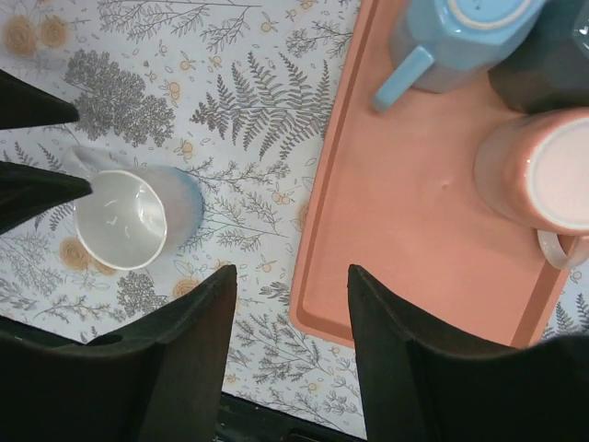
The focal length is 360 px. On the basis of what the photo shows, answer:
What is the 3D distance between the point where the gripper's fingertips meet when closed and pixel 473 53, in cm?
17.1

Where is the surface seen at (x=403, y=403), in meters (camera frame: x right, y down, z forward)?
(0.022, 0.036, 0.072)

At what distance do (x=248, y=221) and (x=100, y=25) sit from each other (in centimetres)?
24.6

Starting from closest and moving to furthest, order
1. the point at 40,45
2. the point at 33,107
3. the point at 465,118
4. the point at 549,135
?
the point at 549,135 < the point at 33,107 < the point at 465,118 < the point at 40,45

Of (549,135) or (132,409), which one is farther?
(549,135)

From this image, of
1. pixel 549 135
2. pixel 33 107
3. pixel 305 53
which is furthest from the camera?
pixel 305 53

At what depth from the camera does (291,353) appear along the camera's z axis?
1.327ft

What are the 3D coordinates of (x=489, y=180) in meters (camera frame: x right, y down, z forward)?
(0.153, -0.035, 0.283)

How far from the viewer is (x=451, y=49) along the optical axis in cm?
21.3

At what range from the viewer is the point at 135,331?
3.13 inches

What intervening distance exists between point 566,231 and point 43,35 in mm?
502

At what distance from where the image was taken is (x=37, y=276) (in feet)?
1.433

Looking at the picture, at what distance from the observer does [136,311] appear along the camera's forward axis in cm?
42.5

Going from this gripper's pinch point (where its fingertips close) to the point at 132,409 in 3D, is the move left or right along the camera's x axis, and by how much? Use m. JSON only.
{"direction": "left", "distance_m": 0.025}

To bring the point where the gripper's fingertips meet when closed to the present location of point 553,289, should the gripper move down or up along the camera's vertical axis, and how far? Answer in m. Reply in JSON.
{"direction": "down", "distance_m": 0.037}

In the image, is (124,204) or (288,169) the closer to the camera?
(288,169)

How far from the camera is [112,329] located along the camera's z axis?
1.430ft

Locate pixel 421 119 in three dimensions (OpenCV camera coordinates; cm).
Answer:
(11.1, -9.3, 31.8)

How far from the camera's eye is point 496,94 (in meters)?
0.304

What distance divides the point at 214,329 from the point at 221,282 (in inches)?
0.66

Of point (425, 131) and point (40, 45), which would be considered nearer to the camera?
point (425, 131)

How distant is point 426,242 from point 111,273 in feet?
1.145

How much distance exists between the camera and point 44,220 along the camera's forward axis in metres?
0.418

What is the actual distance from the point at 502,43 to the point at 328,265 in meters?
0.229

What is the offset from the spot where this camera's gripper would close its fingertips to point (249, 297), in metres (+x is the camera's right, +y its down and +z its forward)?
(-0.048, 0.061, 0.249)

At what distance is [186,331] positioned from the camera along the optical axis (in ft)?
0.268

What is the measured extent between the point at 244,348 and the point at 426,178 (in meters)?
0.269
